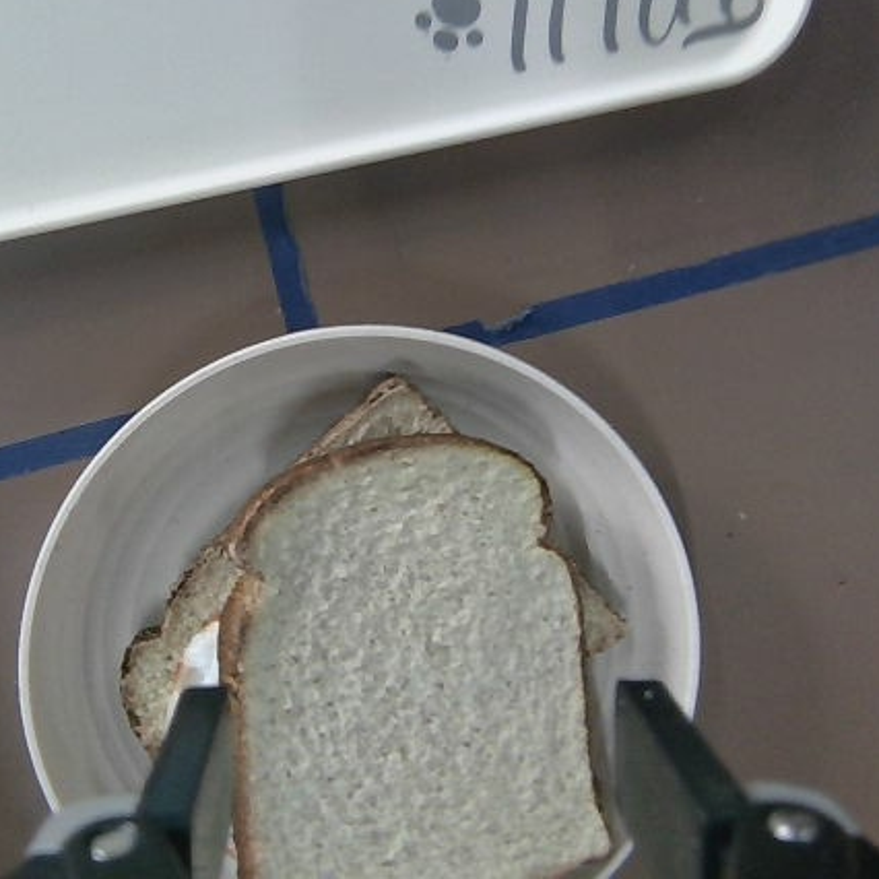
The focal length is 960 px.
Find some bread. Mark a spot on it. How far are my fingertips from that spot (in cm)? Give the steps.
Where the fingertips would meet: at (419, 729), depth ≈ 16.0 cm
Bread: at (401, 630), depth ≈ 26.4 cm
Forward = object depth - fingertip depth = 26.4 - 16.0 = 10.4 cm
Right of the fingertips ≈ 0.3 cm
Down from the fingertips ≈ 1.0 cm
Distance = sqrt(forward^2 + right^2 + down^2) = sqrt(10.4^2 + 0.3^2 + 1.0^2) = 10.5 cm
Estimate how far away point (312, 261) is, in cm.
29.6
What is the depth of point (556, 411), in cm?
27.9
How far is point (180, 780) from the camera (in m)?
0.12
